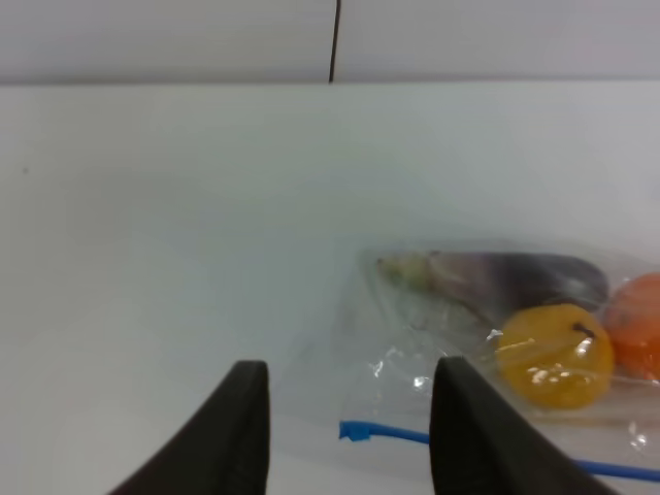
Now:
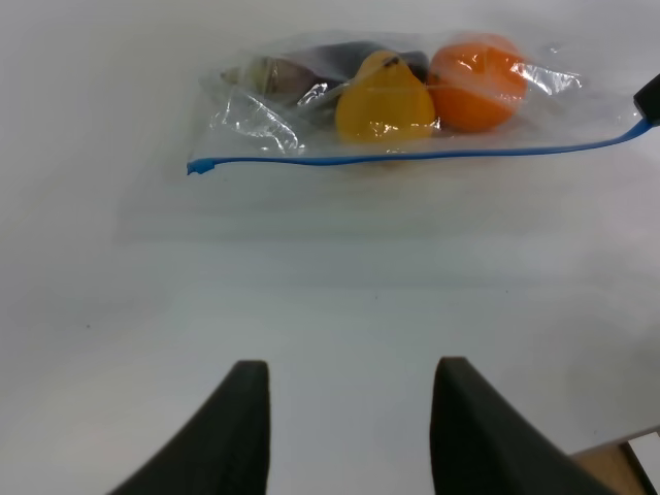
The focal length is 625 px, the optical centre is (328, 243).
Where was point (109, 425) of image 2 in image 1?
out of view
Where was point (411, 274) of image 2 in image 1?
out of view
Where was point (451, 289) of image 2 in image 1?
out of view
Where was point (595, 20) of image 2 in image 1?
out of view
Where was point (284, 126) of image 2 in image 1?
hidden
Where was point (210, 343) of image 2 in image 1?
out of view
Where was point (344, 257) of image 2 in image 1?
out of view
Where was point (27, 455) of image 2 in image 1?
out of view
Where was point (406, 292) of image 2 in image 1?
out of view
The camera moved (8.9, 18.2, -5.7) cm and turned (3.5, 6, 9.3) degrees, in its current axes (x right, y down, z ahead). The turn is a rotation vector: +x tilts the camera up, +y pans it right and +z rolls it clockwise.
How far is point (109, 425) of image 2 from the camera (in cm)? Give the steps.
Same point in image 1: out of view, so can't triangulate
Depth ≈ 32.0 cm
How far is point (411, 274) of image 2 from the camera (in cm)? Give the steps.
Same point in image 1: out of view, so can't triangulate
Depth ≈ 39.1 cm
